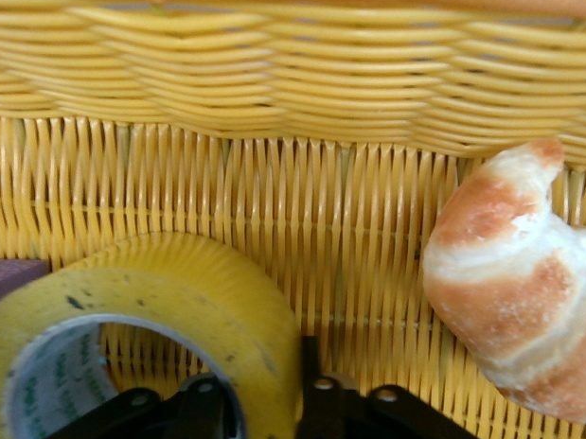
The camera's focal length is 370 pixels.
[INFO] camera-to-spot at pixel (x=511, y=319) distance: 11.1 cm
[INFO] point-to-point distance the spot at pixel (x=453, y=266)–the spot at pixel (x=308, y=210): 6.0 cm
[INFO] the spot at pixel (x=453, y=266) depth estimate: 11.5 cm
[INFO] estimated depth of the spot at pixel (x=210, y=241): 15.1 cm
